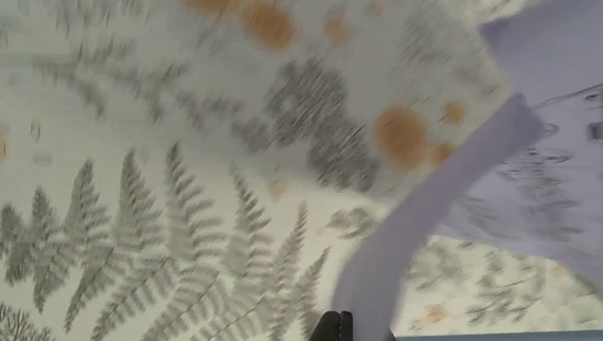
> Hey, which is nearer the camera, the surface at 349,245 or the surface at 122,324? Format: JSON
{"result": "surface at 122,324"}
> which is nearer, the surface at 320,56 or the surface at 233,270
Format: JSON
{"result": "surface at 233,270"}
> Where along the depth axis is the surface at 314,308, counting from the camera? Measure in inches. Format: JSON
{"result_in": 9.4}
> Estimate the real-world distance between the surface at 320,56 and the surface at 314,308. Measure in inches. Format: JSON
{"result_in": 5.6}
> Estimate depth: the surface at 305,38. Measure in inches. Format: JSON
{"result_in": 10.5}
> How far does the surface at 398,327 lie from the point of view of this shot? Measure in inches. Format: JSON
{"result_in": 10.3}
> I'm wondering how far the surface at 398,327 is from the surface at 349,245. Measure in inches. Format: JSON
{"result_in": 2.3}
